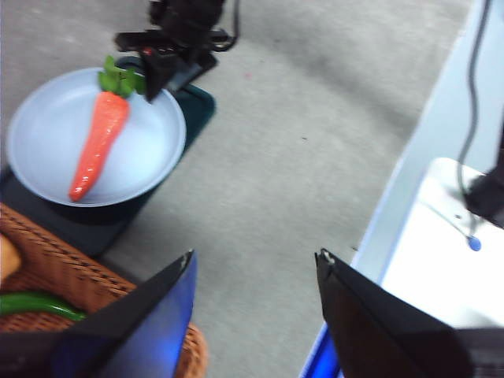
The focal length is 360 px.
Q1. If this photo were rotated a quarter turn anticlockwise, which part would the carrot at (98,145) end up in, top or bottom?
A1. Bottom.

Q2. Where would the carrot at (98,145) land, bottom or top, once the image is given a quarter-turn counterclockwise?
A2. Bottom.

